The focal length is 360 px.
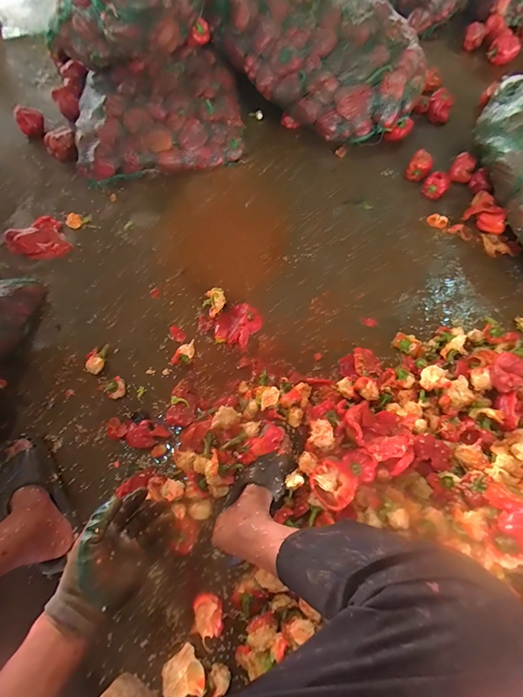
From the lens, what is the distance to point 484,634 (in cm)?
30.6

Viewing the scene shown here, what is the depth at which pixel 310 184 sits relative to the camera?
1.17m

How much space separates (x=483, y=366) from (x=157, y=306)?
826mm

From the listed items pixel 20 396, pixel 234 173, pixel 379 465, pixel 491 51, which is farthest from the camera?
pixel 491 51

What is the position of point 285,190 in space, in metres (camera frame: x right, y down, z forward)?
(0.079, -0.521, 1.172)

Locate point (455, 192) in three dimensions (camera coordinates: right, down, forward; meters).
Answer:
(0.628, -0.506, 1.150)

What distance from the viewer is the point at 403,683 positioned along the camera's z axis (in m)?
0.32

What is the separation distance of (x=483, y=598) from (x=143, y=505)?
0.47 meters

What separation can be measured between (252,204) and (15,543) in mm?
1043

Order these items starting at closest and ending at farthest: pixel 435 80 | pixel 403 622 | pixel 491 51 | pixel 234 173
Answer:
pixel 403 622 < pixel 234 173 < pixel 435 80 < pixel 491 51

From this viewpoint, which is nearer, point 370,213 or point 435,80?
point 370,213

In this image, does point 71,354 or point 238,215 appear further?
point 238,215

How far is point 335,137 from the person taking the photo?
47.70 inches

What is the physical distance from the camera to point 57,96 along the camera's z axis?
1375mm

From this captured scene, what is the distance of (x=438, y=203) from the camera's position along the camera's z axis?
3.751ft

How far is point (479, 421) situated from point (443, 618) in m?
0.54

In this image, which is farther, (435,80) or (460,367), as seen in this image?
(435,80)

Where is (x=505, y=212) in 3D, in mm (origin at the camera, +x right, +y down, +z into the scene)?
(693, -386, 1005)

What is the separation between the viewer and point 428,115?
1320 mm

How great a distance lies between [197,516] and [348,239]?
0.84 metres

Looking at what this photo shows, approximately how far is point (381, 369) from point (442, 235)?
0.50 metres

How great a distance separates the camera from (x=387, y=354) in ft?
2.96

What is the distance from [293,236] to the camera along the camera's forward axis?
107.8cm
